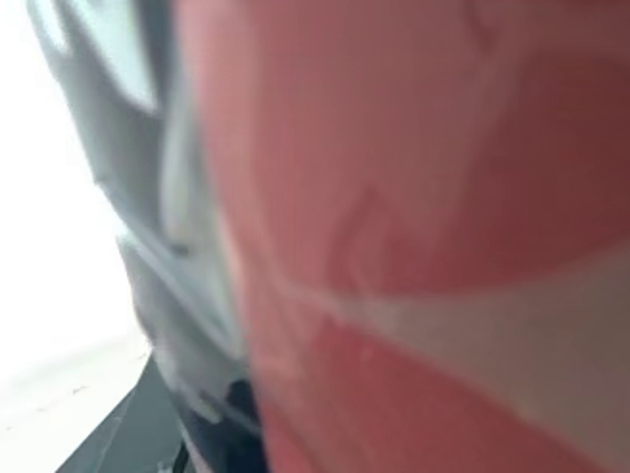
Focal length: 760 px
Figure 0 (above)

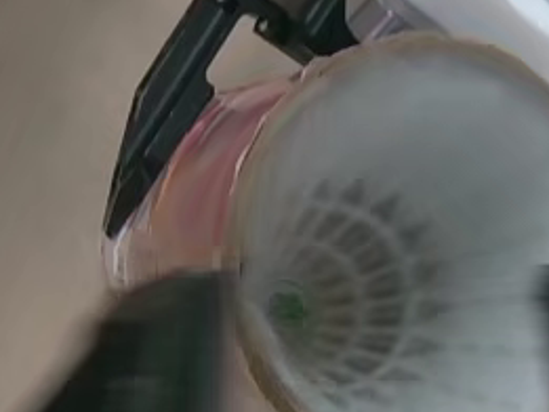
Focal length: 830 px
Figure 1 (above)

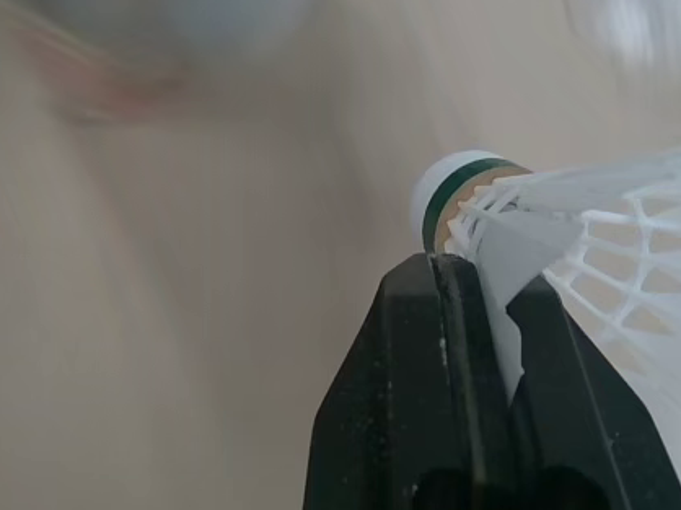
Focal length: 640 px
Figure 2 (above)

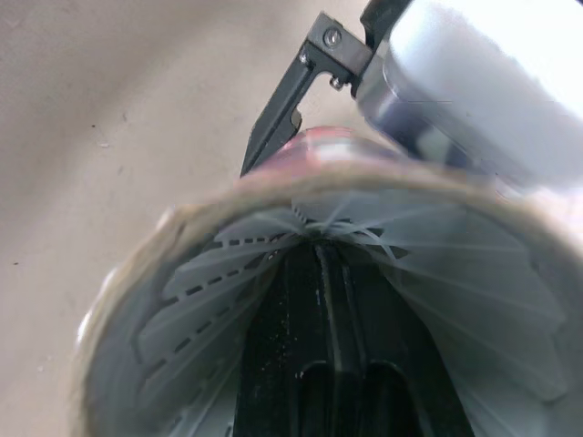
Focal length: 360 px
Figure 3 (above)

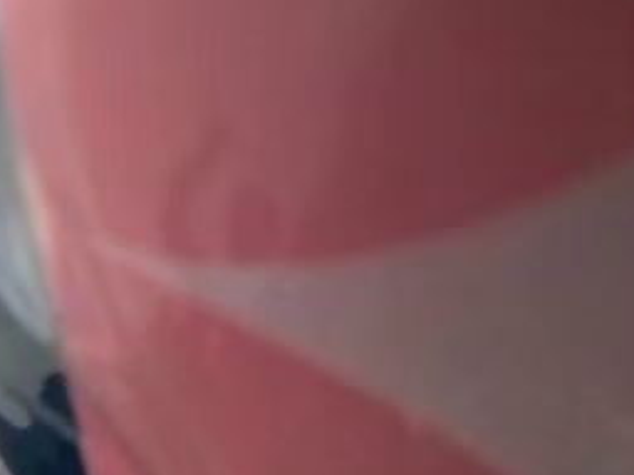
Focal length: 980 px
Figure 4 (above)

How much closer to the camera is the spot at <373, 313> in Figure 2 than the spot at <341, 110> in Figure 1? 4.4 cm
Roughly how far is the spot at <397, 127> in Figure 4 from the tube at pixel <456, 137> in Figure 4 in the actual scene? 0.3 cm
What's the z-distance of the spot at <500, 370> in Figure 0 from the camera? 4.8 cm
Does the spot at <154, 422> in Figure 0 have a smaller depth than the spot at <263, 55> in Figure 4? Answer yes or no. no
